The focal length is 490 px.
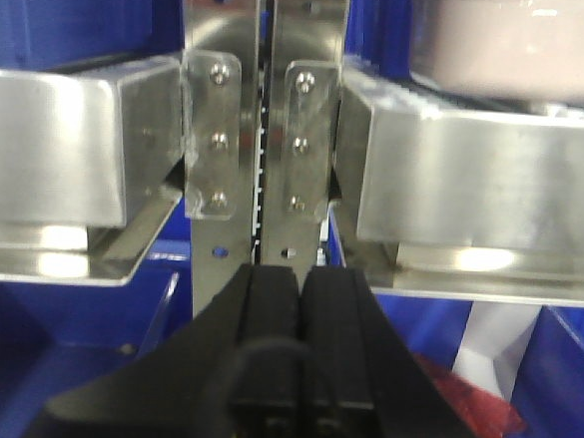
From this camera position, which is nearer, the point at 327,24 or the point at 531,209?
the point at 531,209

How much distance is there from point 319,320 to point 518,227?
177 millimetres

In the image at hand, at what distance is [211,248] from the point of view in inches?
16.96

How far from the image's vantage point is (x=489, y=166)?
0.722 ft

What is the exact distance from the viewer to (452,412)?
0.220 ft

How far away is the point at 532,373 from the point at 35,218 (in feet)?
3.051

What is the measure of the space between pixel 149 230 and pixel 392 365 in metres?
0.250

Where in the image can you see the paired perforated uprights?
(275, 157)

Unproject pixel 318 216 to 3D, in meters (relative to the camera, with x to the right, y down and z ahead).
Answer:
(0.022, -0.003, 0.398)

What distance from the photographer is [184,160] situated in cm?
35.8

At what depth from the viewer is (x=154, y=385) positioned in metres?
0.067

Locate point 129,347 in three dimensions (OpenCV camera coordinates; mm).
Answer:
(-298, 236, 917)

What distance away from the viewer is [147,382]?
6.7cm

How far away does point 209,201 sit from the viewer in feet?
1.231

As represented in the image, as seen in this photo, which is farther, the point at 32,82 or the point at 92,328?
the point at 92,328

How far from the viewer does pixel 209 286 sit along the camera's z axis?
1.502 feet

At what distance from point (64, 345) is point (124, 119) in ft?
2.819

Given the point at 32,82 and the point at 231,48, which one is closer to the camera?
the point at 32,82
